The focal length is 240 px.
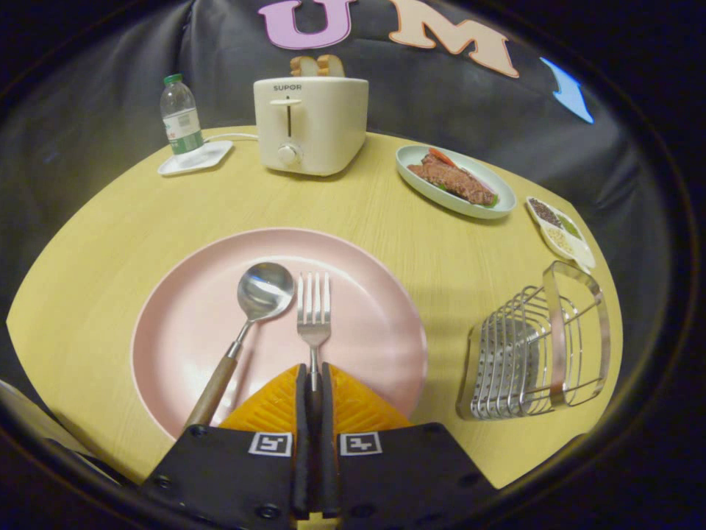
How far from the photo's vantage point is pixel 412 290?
216mm

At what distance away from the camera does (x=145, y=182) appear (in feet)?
1.024

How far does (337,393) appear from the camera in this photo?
10.4 cm

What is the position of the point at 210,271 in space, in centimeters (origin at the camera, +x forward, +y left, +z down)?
(18.3, 12.3, 0.6)

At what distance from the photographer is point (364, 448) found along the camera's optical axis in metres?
0.055

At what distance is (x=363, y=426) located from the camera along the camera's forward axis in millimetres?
76

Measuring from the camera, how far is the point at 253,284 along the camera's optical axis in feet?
0.585

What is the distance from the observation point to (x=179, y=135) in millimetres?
274

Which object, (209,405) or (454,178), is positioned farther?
(454,178)

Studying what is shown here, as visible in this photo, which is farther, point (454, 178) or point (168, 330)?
point (454, 178)

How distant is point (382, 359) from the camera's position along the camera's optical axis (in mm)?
159

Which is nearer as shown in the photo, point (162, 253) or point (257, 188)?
point (162, 253)

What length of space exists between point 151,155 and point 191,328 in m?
0.609

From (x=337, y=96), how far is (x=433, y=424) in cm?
33.3

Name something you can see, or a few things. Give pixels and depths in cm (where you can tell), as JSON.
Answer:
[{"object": "round pale pink plate", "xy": [386, 294], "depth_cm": 18.3}, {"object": "brown wooden handle", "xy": [212, 391], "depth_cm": 10.2}, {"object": "pale yellow wooden desk", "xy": [93, 257]}, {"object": "tall loop handle", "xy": [541, 354]}, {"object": "silver metal fork", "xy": [313, 312], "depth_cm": 17.7}]

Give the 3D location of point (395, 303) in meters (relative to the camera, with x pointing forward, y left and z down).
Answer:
(0.177, -0.032, 0.033)

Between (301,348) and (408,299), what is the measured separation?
88mm

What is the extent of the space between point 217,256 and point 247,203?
0.395ft
